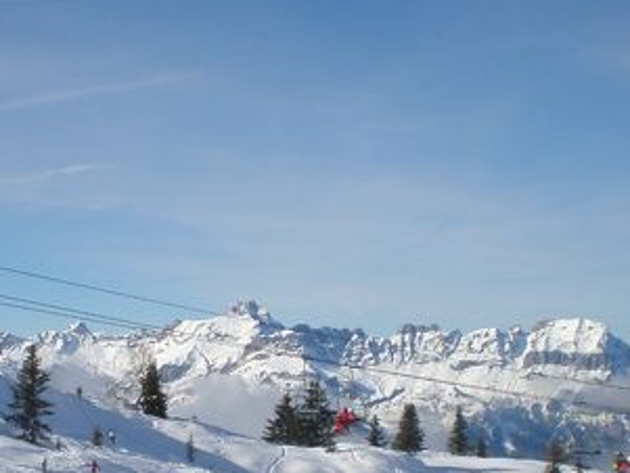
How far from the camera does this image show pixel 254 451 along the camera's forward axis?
3013 inches

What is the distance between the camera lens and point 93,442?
67173 millimetres

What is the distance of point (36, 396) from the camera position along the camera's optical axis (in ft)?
225

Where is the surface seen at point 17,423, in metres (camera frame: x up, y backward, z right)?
(-13.69, -68.24, -21.63)

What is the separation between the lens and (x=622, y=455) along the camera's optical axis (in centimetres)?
6534

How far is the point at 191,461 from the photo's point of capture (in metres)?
70.2

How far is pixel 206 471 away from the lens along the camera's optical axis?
5864 cm

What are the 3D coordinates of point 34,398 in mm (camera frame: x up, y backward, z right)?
(-11731, -67818, -20206)

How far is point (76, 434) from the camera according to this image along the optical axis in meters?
76.0

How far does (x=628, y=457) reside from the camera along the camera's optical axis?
220ft

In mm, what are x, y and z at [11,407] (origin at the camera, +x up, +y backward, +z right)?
(-12885, -70590, -22845)

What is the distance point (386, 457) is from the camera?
254 feet
